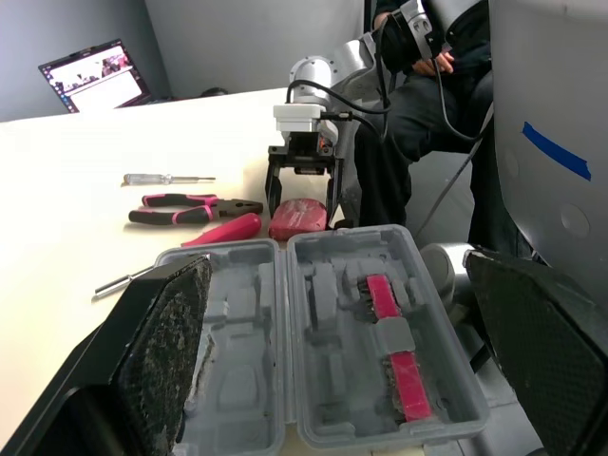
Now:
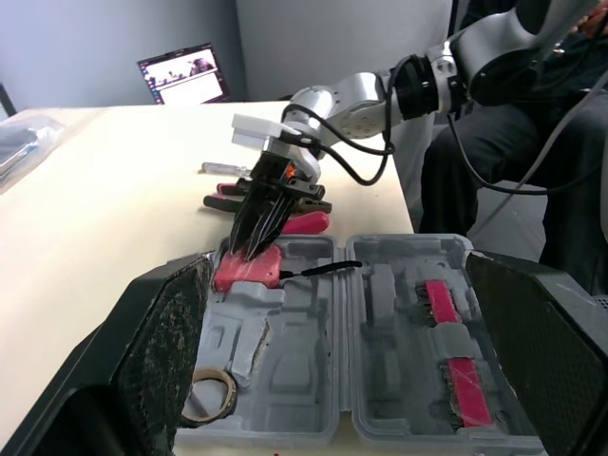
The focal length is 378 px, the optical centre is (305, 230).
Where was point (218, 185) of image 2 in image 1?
[144, 198]
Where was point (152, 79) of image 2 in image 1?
[59, 84]
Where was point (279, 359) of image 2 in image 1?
[226, 380]
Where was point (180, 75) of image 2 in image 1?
[91, 77]
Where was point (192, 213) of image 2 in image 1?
[119, 230]
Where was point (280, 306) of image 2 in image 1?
[224, 319]
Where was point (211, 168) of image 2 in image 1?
[134, 179]
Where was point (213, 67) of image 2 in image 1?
[127, 66]
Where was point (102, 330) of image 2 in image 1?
on the gripper
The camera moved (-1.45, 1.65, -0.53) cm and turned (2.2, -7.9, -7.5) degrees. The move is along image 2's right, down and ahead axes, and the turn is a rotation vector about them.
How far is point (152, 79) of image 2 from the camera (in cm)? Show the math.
Match in image 1: (59, 84)
Lens distortion: small
Corrected for the turn = (59, 84) rotated by (-2.2, 7.9, 7.5) degrees = (148, 85)
Disparity in y = 85 − 79 = 6 px, too small to triangulate
Depth ≈ 105.9 cm
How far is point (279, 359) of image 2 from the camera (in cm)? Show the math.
Match in image 1: (226, 380)
Lens distortion: small
Corrected for the turn = (226, 380) rotated by (-2.2, 7.9, 7.5) degrees = (259, 385)
Disparity in y = 385 − 359 = 26 px
Pixels from centre = 385 − 230 = 155 px
Depth = (focal length × move down − pixels from centre × move ahead) ÷ disparity = (378 × 1.65 − 155 × (-0.53)) ÷ 26 = (623.7 − (-82.15)) ÷ 26 = 705.85 ÷ 26 = 27.1 cm
